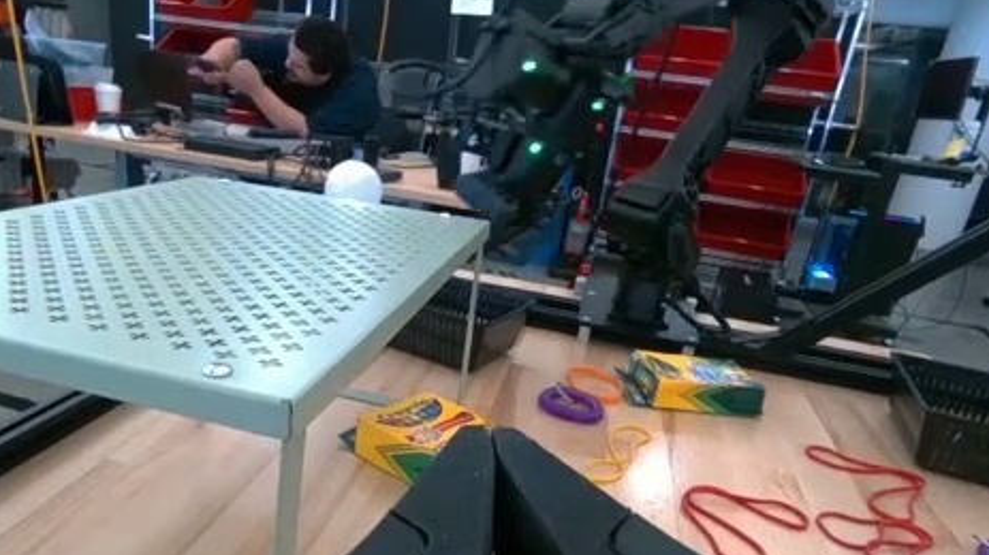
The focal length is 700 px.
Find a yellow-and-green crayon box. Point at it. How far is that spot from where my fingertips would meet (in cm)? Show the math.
Where the fingertips would meet: at (492, 465), depth ≈ 11.0 cm
Yellow-and-green crayon box: at (691, 383), depth ≈ 58.9 cm
Ahead = object depth − fingertip depth = 58.9 − 11.0 = 47.9 cm
Right of the fingertips ≈ 21.4 cm
Down from the fingertips ≈ 1.4 cm
Distance = √(ahead² + right² + down²) = √(47.9² + 21.4² + 1.4²) = 52.5 cm
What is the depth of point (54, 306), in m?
0.243
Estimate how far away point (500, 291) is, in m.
0.796
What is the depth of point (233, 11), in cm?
384.7
